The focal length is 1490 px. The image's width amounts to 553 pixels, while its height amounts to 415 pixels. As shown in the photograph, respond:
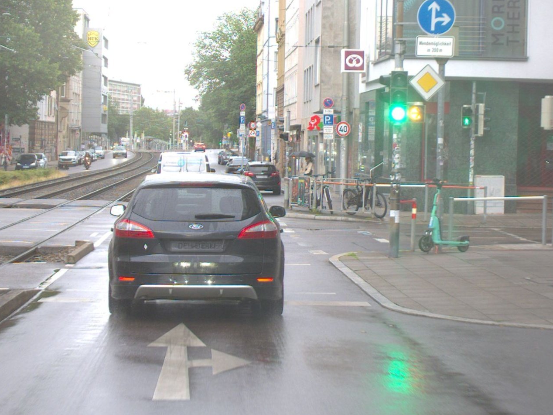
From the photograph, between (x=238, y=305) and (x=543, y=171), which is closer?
(x=238, y=305)

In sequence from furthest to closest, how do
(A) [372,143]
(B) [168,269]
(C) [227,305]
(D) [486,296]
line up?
(A) [372,143], (D) [486,296], (C) [227,305], (B) [168,269]

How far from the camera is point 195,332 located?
556 inches

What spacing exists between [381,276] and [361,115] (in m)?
38.6

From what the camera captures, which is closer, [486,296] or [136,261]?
[136,261]

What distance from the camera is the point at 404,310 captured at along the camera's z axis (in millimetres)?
16106

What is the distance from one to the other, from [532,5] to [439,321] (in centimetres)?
2746

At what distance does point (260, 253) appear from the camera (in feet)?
46.8

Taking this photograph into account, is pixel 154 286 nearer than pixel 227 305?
Yes

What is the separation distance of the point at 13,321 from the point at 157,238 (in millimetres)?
1710

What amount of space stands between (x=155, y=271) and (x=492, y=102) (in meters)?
29.1

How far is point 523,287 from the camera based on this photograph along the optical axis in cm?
1857

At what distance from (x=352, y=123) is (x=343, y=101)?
3.20ft

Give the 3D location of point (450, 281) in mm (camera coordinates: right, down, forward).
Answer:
(2276, 958, 19627)

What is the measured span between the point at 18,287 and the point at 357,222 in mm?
21799

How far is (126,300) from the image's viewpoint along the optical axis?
14325 mm

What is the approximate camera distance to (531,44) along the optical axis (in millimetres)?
41528

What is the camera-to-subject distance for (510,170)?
4232 centimetres

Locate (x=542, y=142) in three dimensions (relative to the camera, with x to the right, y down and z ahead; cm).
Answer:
(785, -192, 4440)

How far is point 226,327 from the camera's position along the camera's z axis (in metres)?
14.4

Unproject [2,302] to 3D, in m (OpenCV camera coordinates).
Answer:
(-2.99, 1.03, 16.28)

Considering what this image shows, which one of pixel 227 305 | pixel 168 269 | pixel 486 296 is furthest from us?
pixel 486 296

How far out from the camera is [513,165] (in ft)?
138
